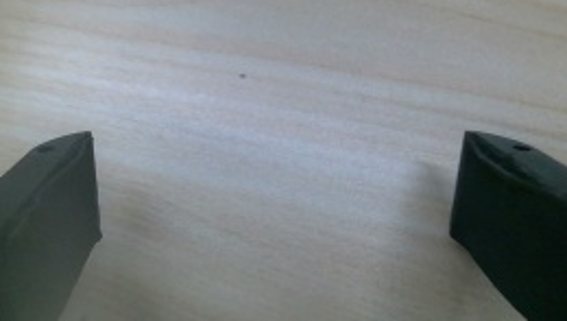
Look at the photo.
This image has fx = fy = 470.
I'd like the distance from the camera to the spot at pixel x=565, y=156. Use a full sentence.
Looking through the camera, the spot at pixel x=565, y=156 is about 124 millimetres away.
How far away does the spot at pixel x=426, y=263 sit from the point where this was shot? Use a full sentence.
The range from the camera to the spot at pixel x=426, y=263 is 117 millimetres.
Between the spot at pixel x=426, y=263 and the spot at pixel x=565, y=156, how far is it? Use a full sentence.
Measured point to point, the spot at pixel x=565, y=156 and the spot at pixel x=426, y=263 are 44 millimetres apart.
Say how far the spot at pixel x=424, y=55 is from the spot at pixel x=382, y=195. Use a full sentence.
The distance separating the spot at pixel x=424, y=55 and the spot at pixel x=382, y=195 is roughly 38 millimetres.
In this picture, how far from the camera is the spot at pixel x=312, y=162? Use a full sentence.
In this image, the depth of the spot at pixel x=312, y=162 is roughly 121 millimetres.
